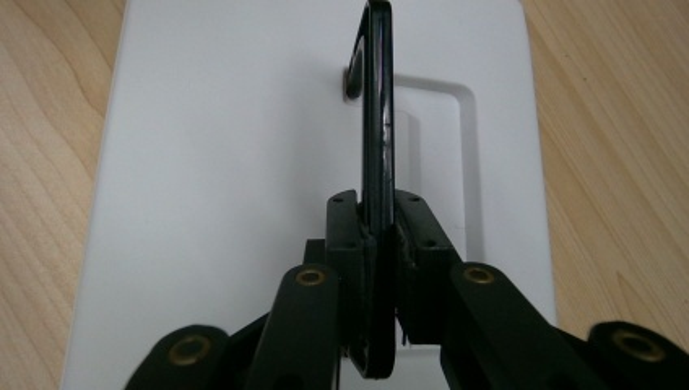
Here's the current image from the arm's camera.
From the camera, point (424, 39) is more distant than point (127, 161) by 3 cm.
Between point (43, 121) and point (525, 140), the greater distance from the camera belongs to point (525, 140).
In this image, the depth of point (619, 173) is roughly 20 cm.
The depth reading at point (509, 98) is 17 cm.
